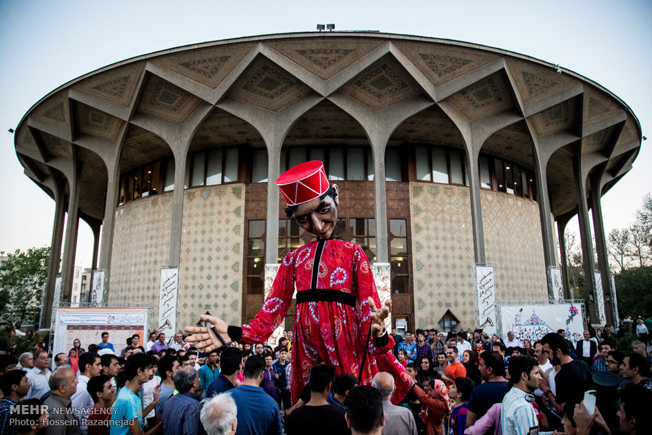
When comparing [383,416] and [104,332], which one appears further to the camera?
[104,332]

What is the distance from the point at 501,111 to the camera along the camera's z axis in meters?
18.0

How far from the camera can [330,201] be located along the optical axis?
344 cm

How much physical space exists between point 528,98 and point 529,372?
16238 millimetres

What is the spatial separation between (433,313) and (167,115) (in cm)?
1286

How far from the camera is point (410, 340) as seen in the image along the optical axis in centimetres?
1077

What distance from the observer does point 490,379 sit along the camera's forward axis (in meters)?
4.04

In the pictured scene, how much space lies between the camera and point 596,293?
1962 cm

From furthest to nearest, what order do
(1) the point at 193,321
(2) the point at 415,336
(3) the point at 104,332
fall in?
(1) the point at 193,321 → (2) the point at 415,336 → (3) the point at 104,332

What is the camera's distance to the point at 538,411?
372 cm

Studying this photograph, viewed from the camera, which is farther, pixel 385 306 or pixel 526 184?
pixel 526 184

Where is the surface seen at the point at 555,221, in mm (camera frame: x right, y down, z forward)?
(14911, 254, 30578)

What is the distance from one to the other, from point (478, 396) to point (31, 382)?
498 cm

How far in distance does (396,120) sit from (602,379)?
15.0m

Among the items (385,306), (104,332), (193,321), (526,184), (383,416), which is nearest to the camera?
(383,416)

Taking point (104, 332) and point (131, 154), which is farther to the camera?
point (131, 154)

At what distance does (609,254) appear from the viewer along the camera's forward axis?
1252 inches

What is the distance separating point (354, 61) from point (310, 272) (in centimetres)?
1376

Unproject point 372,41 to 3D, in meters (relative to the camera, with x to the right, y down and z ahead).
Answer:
(1.51, -5.71, 15.30)

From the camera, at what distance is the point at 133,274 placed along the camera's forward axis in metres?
21.2

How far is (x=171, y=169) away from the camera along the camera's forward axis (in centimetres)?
2156

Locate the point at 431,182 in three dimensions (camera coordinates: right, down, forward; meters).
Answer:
(4.59, -1.53, 20.44)

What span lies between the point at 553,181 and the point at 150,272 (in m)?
20.6
